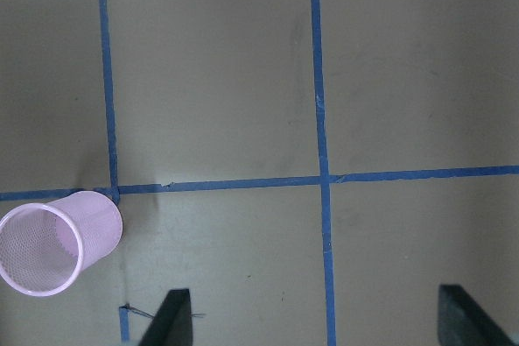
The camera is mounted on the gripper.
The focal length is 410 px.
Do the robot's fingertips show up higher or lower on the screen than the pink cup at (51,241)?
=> lower
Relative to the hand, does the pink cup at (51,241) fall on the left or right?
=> left
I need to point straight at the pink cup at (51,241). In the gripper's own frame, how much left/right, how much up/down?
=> 0.278 metres to the left and 0.082 metres down
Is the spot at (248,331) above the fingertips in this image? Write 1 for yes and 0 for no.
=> 0
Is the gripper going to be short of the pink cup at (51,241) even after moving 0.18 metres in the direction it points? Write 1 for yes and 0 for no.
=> 1
